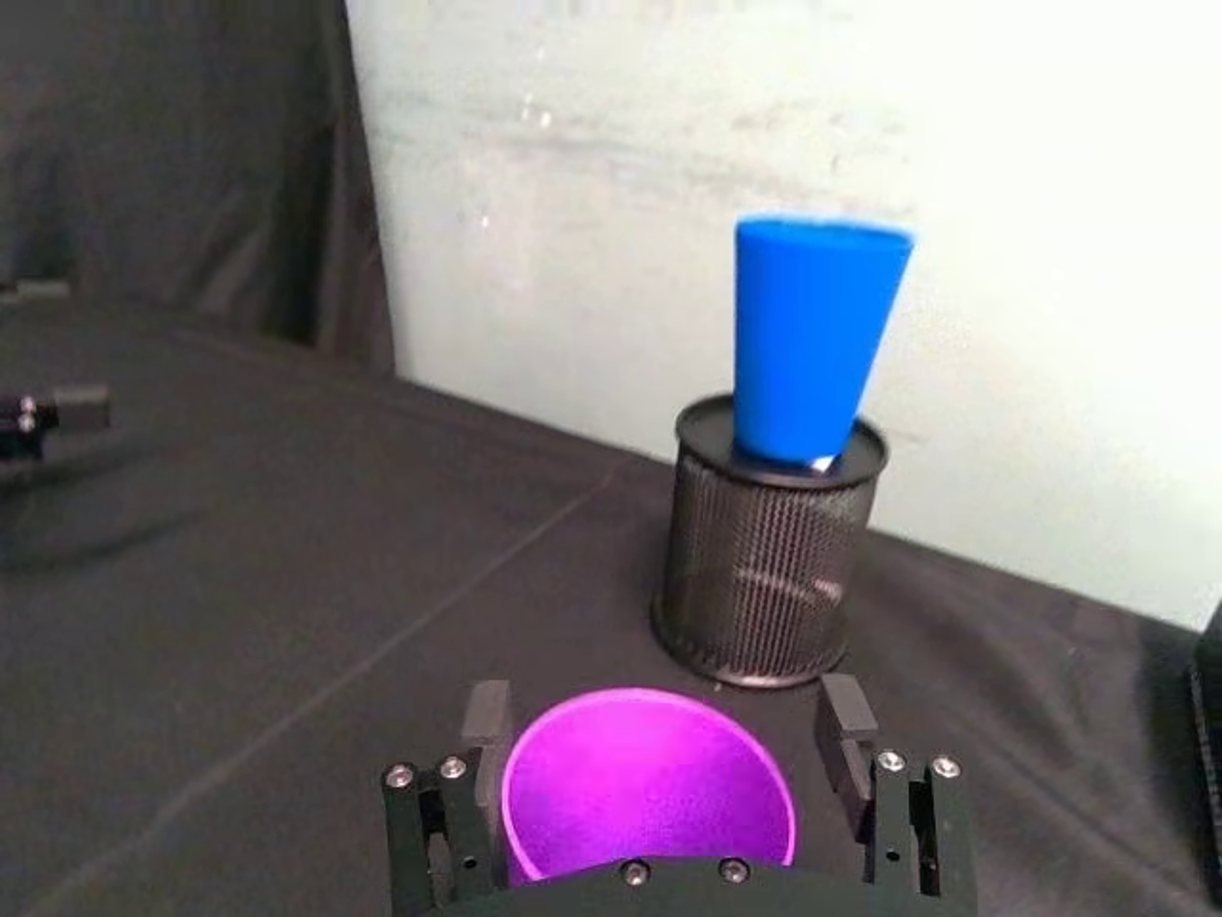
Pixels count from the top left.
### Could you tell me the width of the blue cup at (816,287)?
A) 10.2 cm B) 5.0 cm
B

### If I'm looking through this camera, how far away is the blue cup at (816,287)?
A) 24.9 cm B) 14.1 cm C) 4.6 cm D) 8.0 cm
A

